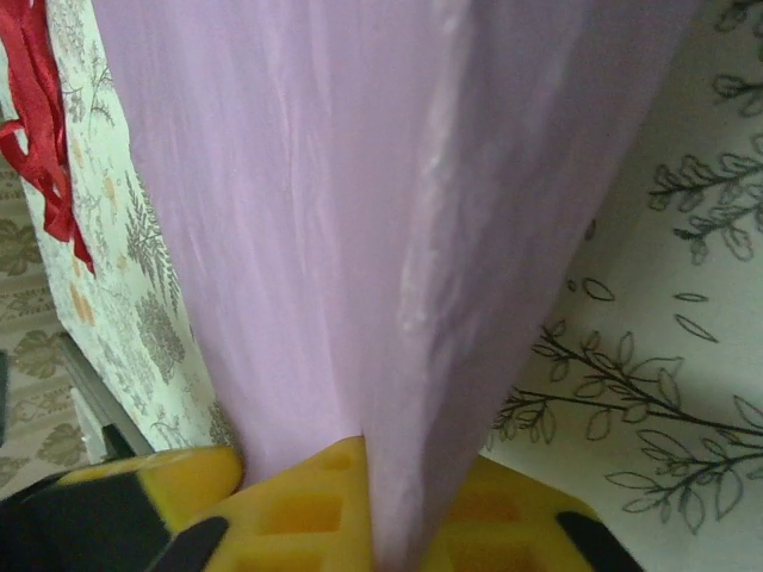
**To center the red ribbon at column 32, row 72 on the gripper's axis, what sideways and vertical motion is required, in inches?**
Aligning the claw with the red ribbon at column 32, row 72 in the gripper's own frame takes 8.1 inches to the left and 2.8 inches up.

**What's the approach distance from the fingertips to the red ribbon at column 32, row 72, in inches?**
Roughly 9.1 inches ahead of the tips.

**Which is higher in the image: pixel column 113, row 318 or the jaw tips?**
In the image, pixel column 113, row 318 appears higher than the jaw tips.

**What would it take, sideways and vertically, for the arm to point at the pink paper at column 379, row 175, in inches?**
Shift 0.1 inches to the left and 2.1 inches up.

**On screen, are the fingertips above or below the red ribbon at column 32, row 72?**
In the picture, the fingertips are below the red ribbon at column 32, row 72.

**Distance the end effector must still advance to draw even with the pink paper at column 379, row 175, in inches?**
That'd be 0.7 inches.

